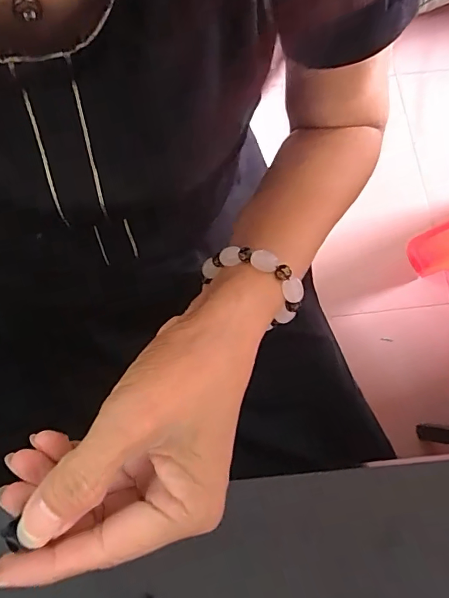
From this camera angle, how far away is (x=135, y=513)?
0.584ft

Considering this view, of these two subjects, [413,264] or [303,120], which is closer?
[303,120]

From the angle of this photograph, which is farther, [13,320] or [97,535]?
[13,320]

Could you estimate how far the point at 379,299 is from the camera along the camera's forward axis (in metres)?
1.072

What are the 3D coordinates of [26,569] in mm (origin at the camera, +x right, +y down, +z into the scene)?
(-77, 105, 168)

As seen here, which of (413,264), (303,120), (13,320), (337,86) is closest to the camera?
(337,86)

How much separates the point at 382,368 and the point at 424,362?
0.086m

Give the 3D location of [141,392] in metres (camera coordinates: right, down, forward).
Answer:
(-0.033, 0.037, 0.174)

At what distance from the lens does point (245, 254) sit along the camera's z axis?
230 millimetres

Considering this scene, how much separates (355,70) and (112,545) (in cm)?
27.9

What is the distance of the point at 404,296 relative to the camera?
3.492ft

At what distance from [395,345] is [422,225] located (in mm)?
279

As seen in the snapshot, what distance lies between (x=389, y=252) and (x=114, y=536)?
101.4cm

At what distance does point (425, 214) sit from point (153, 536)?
1037 mm

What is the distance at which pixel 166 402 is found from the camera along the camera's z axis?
0.175m

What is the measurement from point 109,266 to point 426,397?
83.9 centimetres

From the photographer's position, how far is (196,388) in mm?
182

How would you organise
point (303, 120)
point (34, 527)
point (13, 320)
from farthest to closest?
point (13, 320) > point (303, 120) > point (34, 527)

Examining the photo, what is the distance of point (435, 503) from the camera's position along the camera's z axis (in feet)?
0.822

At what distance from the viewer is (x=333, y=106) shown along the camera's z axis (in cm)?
29.5

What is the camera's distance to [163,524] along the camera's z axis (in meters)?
0.176

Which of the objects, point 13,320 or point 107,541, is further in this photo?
point 13,320

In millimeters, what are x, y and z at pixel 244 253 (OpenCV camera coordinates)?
(10, -23, 230)
